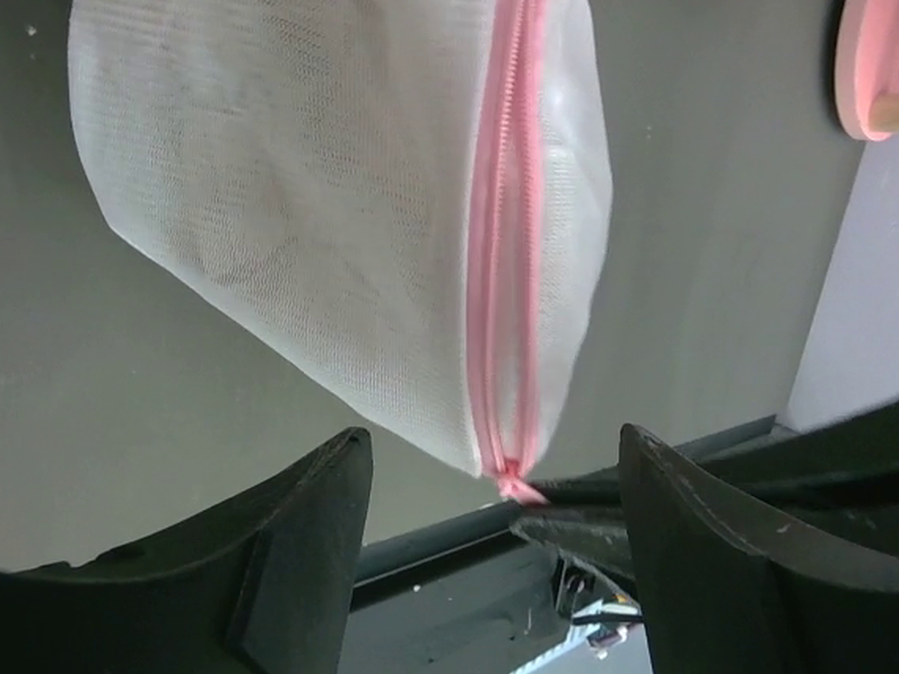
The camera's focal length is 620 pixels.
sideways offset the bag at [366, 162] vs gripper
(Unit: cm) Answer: left by 3.0 centimetres
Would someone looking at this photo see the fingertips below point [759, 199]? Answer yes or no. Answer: yes
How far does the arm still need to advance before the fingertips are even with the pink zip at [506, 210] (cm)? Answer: 3.1 centimetres
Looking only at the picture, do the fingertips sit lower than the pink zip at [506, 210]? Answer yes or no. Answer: yes
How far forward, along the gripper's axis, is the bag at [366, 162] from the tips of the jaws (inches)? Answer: 1.8 inches
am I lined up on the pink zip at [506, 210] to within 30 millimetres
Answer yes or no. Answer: no
